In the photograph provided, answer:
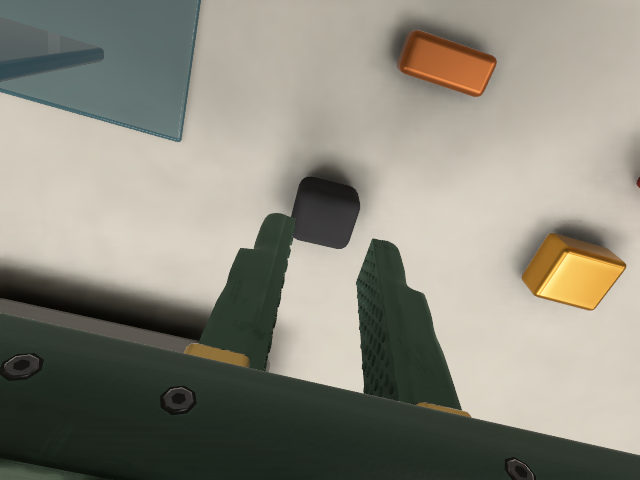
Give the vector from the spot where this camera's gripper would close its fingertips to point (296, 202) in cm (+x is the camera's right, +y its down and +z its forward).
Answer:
(-1.3, -2.0, 2.5)

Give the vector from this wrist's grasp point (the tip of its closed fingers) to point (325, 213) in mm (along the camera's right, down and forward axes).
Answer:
(0, -15, 23)

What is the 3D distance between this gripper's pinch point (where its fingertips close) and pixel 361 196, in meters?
0.053

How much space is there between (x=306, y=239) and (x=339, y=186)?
0.028 m

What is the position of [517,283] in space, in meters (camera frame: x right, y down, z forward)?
(0.105, 0.023, 0.220)

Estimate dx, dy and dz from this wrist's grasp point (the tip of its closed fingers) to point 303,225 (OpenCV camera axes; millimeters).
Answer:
(-10, -10, 26)

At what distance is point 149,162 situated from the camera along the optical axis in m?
0.188

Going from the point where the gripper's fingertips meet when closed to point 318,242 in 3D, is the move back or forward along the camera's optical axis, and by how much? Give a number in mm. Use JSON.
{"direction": "forward", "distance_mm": 31}

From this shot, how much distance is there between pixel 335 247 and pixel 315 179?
32 millimetres

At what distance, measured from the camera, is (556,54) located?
0.548 ft

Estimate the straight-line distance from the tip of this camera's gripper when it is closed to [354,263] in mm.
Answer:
64

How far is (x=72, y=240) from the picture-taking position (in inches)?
8.15

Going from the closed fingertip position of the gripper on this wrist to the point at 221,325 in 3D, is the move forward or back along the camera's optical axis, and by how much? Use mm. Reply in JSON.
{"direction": "back", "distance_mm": 64}

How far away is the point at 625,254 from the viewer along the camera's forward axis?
21.2 centimetres

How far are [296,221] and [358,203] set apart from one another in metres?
0.028

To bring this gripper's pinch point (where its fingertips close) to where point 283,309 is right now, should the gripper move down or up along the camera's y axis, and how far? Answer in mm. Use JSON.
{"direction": "down", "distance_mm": 35}

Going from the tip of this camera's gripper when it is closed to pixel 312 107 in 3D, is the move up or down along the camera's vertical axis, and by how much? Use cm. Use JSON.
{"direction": "up", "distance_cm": 6.1}

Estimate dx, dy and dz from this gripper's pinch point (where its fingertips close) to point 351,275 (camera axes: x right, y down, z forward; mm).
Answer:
(14, 15, 65)

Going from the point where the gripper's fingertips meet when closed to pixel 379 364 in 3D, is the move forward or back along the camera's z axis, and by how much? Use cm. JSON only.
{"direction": "back", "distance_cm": 4.9}

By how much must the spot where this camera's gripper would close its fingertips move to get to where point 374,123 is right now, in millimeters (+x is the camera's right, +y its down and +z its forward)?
(21, -55, 27)
